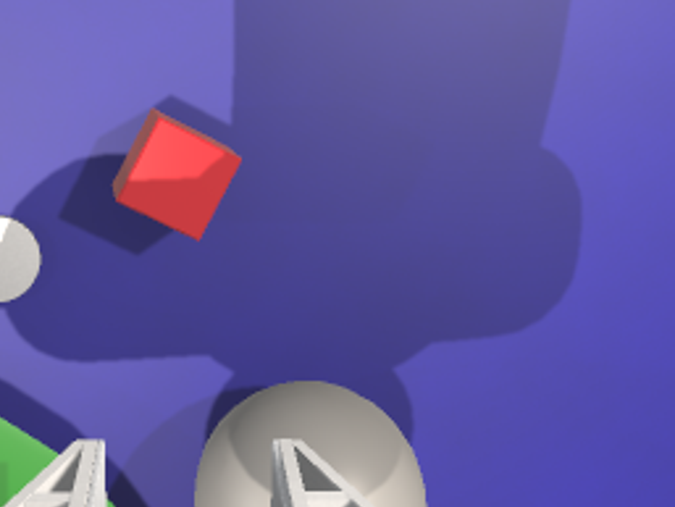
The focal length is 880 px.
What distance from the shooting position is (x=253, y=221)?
23.6cm

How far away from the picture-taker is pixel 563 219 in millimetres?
261

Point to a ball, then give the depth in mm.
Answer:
(248,466), 206 mm

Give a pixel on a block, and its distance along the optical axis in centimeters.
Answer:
[174, 174], 20.4 centimeters

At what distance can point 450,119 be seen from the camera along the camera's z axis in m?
0.244

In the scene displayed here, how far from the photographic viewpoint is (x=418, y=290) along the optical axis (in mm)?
254
